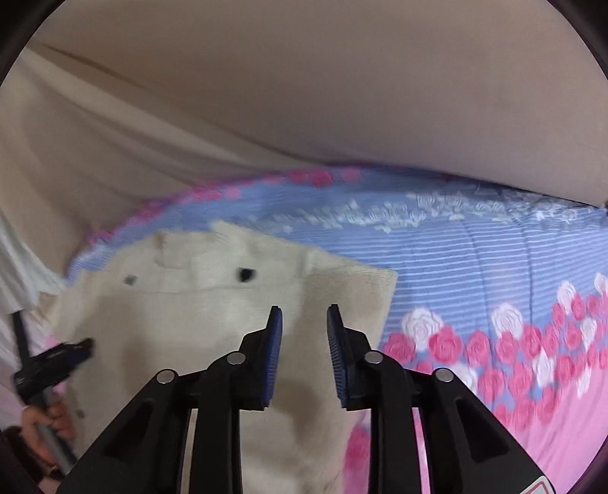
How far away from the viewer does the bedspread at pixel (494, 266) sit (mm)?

Roughly 170 millimetres.

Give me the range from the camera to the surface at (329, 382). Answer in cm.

Around 15.7 centimetres.

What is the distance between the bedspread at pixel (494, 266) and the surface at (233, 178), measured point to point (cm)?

About 38.1 centimetres.

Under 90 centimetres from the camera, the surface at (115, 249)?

Yes

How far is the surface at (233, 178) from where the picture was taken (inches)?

Looks like 14.2 inches.

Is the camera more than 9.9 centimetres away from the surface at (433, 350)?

Yes

